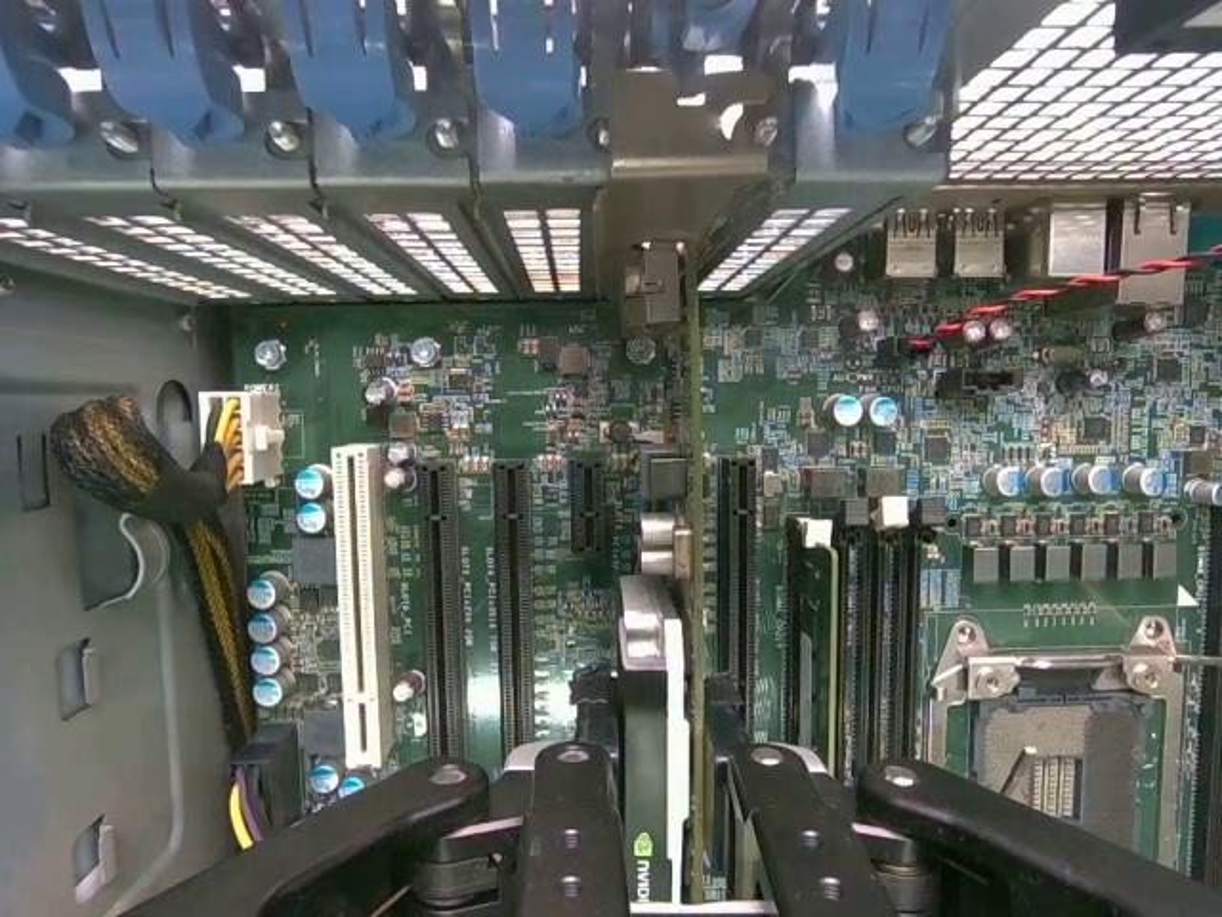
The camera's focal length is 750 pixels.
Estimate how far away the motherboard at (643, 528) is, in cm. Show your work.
True size ≈ 27.6 cm
Edge pixels: (247, 500), (1208, 570)
Apparent size = sqrt((1208 - 247)^2 + (570 - 500)^2) = 964 px
Depth = focal length * true size / apparent size = 750 * 27.6 / 964 = 21.5 cm
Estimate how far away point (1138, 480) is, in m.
0.207
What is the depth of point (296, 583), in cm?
20.6
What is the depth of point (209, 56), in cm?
8.3
